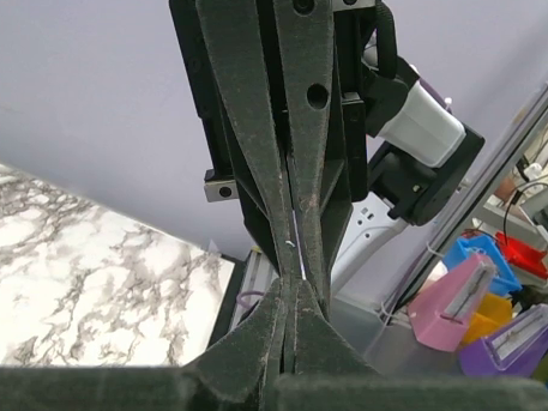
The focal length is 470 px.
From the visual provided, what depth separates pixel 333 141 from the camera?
0.675 ft

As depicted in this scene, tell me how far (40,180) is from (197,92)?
0.749 meters

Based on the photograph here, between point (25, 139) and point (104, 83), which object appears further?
point (25, 139)

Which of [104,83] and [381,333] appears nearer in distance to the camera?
[104,83]

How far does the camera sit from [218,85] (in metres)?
0.178

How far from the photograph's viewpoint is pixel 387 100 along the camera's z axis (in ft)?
1.070

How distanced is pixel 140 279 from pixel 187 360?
6.30 inches

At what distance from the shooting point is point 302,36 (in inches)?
6.82

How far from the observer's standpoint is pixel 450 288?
0.886m

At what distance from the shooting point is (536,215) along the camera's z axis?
25.68 inches

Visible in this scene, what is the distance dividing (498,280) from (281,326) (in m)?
1.092

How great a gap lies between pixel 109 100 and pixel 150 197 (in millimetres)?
184

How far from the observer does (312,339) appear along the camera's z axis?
9.4cm

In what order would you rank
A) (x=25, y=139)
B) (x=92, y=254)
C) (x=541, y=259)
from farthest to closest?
(x=541, y=259)
(x=25, y=139)
(x=92, y=254)

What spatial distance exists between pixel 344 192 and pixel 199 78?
8.0 centimetres

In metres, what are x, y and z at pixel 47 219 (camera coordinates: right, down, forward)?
(-0.361, 0.024, 0.777)

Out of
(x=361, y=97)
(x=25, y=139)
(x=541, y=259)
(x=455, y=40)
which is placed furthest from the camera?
(x=541, y=259)

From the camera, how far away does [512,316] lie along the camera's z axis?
1.015 metres

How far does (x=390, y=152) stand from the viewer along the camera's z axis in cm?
54.3

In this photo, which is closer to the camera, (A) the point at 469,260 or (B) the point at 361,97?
(B) the point at 361,97

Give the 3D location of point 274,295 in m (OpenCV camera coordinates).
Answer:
(0.000, 0.025, 0.128)

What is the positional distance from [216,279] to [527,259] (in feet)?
3.459

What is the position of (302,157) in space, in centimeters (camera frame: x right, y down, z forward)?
(1.1, -1.7, 17.0)
